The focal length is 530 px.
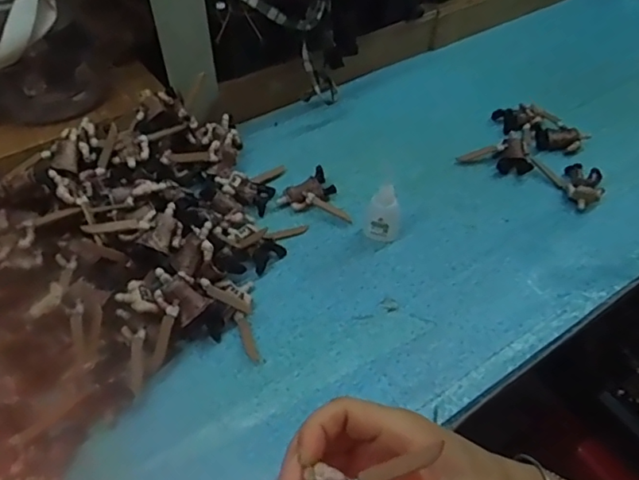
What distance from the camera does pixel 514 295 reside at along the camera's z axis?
48.7 cm

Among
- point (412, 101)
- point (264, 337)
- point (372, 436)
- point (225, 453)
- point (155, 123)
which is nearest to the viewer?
point (372, 436)

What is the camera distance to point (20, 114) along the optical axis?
55.4 cm

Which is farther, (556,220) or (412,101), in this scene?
(412,101)

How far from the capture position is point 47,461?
1.214 feet

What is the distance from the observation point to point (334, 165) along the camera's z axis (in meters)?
0.579

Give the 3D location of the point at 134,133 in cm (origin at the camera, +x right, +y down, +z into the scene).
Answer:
(-18.5, -10.6, 52.5)

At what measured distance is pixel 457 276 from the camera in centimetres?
49.8

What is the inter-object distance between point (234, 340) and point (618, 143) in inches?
21.01

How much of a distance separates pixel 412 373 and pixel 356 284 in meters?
0.099

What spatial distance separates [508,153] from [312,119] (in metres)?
0.237

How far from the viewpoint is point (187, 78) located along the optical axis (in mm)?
546

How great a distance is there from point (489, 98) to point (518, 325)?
400 millimetres

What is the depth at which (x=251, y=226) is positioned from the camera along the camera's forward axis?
51.6 centimetres

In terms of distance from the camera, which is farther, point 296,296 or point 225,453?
point 296,296

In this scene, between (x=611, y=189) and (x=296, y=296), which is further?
(x=611, y=189)

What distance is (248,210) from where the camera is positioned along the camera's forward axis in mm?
537

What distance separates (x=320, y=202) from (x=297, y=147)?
11.1cm

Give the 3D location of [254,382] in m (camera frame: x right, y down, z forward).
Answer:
(-0.052, 0.114, 0.421)

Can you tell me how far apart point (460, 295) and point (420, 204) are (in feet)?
0.393

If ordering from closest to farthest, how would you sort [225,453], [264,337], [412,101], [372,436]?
[372,436] < [225,453] < [264,337] < [412,101]

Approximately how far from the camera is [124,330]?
428 millimetres

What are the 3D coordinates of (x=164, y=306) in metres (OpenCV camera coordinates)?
(-0.123, 0.053, 0.418)
